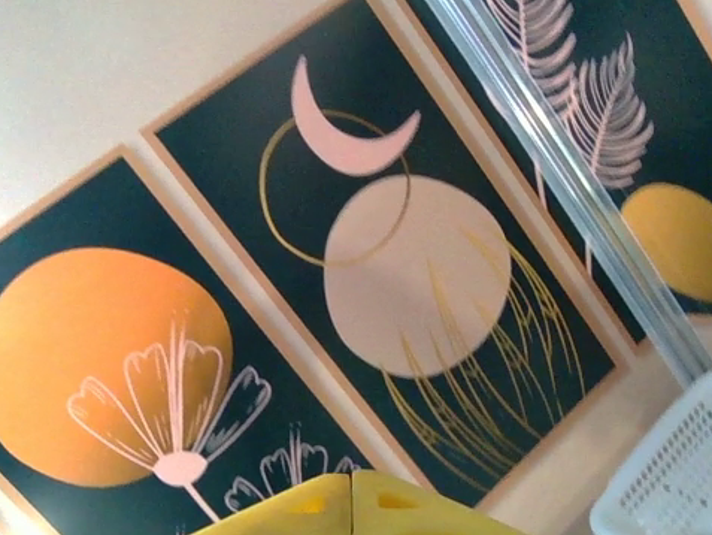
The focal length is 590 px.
Of pixel (530, 477) and pixel (72, 163), which is a longer way from the camera?
Pixel (530, 477)
What depth would a depth sensor at the camera report for pixel (470, 136)?
77.2cm
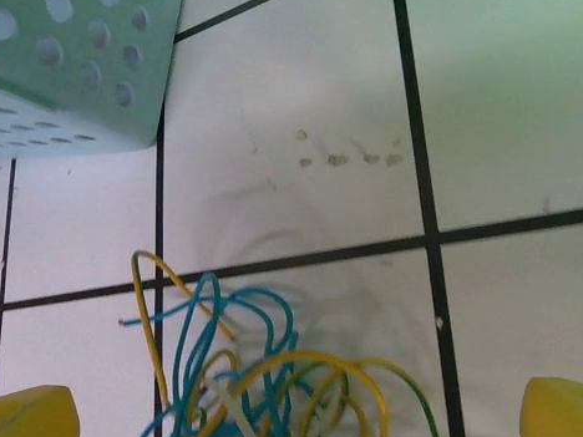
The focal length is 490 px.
Of pixel (176, 39) and pixel (390, 285), which is a longer way from the camera?
Pixel (176, 39)
What depth would a depth sensor at the camera report for pixel (371, 126)?
15.0cm
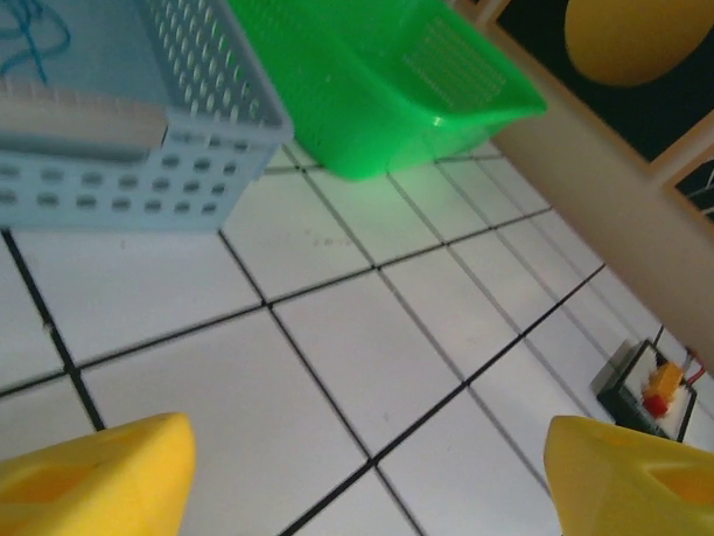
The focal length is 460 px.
Of pixel (455, 297) and pixel (273, 324), which is a longer way from the camera?
Pixel (455, 297)
What depth would a depth sensor at the camera report for pixel (261, 181)?
32.4cm
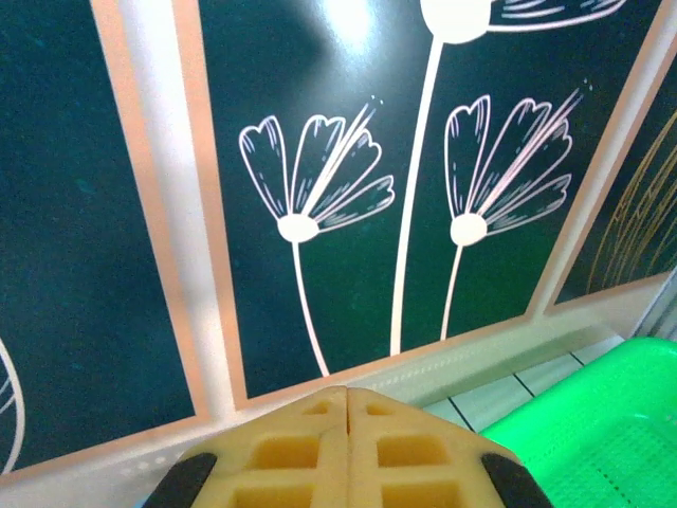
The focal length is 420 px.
Of pixel (245, 441) and pixel (374, 42), which is a longer way from the camera?
Pixel (374, 42)
What depth would a depth sensor at the camera report for pixel (387, 292)?
34.8cm
